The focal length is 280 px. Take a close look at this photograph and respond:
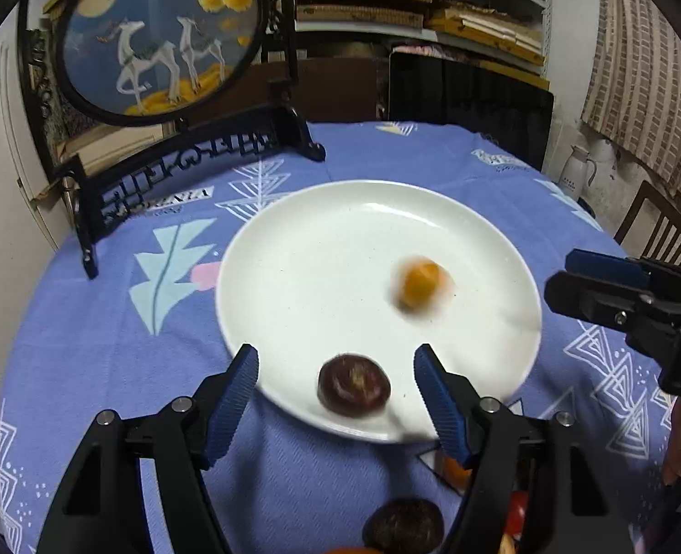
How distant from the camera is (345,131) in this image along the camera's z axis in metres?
0.525

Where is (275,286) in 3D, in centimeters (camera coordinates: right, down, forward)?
(-5.2, 0.7, 22.4)

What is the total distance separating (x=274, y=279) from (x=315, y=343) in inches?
2.63

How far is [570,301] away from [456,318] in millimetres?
125

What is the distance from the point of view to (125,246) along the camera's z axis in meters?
0.273

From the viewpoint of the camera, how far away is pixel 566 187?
1010 mm

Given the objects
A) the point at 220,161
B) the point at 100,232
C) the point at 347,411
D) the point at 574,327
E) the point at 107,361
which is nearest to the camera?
the point at 347,411

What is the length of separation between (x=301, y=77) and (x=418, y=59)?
0.469 meters

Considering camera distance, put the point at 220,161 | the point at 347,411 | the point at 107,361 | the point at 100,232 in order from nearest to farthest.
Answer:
1. the point at 347,411
2. the point at 107,361
3. the point at 100,232
4. the point at 220,161

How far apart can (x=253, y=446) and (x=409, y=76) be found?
1209mm

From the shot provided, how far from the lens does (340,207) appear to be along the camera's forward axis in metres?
0.286

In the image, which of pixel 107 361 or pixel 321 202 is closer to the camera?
pixel 107 361

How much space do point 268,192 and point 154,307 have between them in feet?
0.687

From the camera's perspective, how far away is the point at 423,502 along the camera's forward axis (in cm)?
11.0

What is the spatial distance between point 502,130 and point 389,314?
53.76 inches

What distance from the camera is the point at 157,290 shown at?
8.96 inches

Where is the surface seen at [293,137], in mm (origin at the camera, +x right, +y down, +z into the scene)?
(-78, -233, 425)

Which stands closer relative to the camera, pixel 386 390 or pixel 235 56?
pixel 386 390

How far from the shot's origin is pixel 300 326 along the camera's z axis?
203mm

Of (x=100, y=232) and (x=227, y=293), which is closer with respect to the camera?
(x=227, y=293)

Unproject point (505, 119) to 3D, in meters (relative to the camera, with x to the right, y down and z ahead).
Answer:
(0.805, -0.763, 1.035)

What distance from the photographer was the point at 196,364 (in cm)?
18.1

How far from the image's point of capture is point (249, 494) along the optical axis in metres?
0.122
